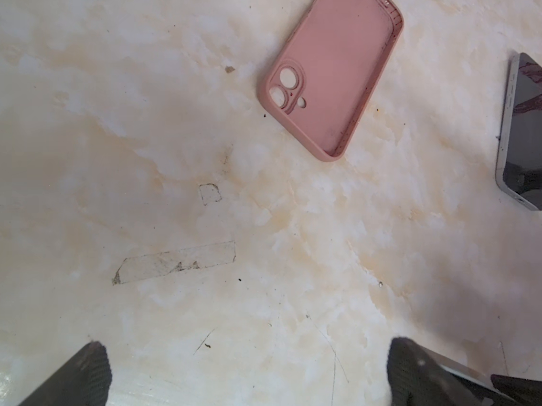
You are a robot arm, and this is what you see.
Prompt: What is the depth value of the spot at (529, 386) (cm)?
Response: 25

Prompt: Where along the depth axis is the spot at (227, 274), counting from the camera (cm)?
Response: 19

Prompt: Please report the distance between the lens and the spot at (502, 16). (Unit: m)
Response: 0.36

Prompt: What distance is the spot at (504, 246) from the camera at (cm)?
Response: 32

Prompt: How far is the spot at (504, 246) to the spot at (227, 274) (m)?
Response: 0.27

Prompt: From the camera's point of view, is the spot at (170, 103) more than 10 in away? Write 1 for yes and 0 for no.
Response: 0

